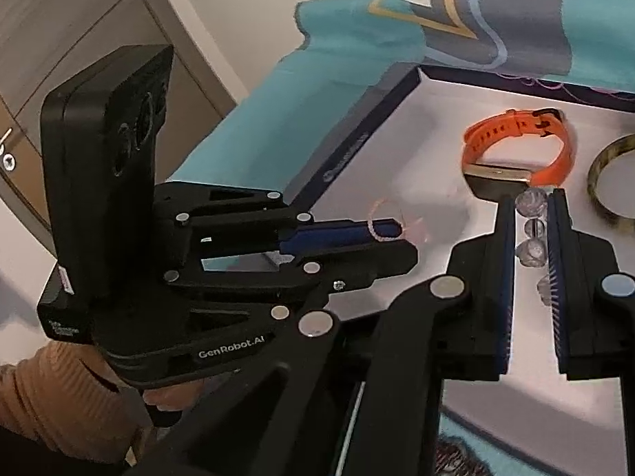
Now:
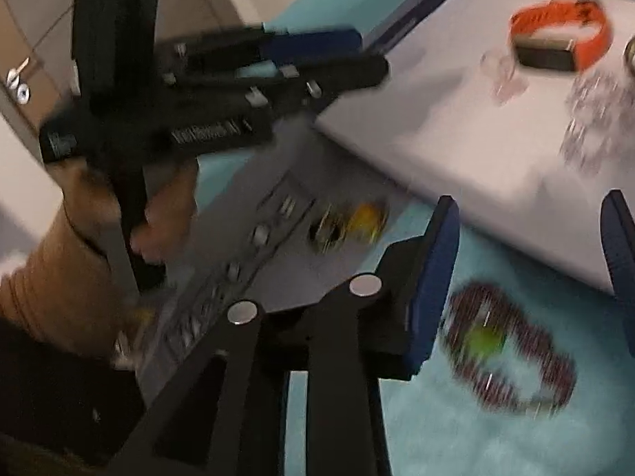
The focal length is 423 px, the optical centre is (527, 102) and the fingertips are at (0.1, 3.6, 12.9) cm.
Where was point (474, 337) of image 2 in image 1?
out of view
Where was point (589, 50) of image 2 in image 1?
[548, 176]
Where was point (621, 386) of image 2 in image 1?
out of view
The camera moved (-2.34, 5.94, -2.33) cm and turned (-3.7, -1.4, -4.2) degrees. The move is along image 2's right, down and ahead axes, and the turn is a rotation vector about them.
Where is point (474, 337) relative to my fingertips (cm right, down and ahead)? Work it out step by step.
Match in image 1: out of view, so can't triangulate
Estimated depth ~ 15.8 cm
Right of the camera ~ -2.3 cm
Down from the camera ~ 10.0 cm
Offset = (right, down, depth) - fingertips = (-2.3, 10.0, 15.8) - (0.1, 3.6, 12.9) = (-2.4, 6.4, 2.9) cm
Would closing now pinch that exact spot? no
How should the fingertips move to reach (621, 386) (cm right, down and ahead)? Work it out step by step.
Match in image 1: out of view, so can't triangulate
Estimated depth ~ 13.1 cm
Right of the camera ~ 3.5 cm
Down from the camera ~ 10.7 cm
Offset = (right, down, depth) - fingertips = (3.5, 10.7, 13.1) - (0.1, 3.6, 12.9) = (3.4, 7.1, 0.2) cm
Would closing now pinch that exact spot? no
